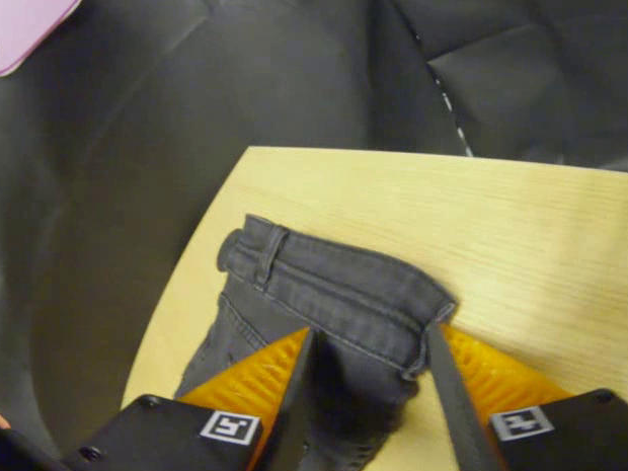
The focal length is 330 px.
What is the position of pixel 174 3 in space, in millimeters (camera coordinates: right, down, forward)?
(-226, -362, 322)

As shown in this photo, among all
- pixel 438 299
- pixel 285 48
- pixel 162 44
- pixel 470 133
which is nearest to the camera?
pixel 438 299

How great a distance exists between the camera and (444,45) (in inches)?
19.25

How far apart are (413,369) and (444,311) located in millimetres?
34

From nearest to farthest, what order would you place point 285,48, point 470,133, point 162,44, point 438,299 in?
1. point 438,299
2. point 162,44
3. point 285,48
4. point 470,133

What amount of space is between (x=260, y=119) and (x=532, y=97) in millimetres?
540

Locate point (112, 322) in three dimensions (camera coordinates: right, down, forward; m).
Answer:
(-0.309, 0.155, 0.408)

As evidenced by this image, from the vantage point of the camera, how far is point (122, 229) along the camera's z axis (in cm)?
39.5

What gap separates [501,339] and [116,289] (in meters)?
0.469

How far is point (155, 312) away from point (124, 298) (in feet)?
0.185

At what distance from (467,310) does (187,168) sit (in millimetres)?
420

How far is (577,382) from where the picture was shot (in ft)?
0.284

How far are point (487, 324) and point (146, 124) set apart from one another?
45.4cm

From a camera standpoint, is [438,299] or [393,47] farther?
[393,47]

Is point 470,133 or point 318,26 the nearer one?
point 318,26

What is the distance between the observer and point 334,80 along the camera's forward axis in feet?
1.516

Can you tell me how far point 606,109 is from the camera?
1.349 ft

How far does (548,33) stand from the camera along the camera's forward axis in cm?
35.4

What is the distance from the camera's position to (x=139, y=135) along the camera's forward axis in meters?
0.378

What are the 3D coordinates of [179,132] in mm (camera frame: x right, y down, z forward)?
(-196, -158, 413)

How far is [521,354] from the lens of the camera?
4.36 inches

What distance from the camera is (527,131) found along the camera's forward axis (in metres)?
0.571
